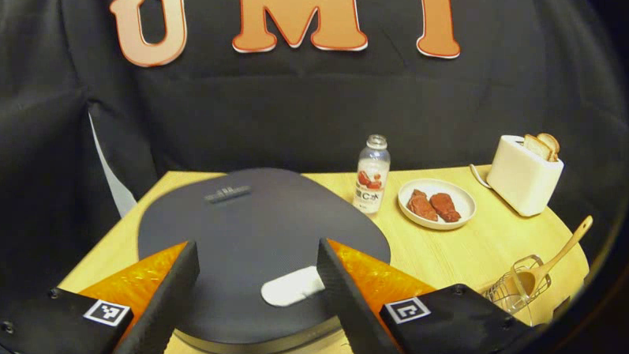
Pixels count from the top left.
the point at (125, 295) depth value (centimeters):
7
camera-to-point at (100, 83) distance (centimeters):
61
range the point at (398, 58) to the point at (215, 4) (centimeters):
54
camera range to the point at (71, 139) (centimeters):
56
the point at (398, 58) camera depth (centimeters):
61
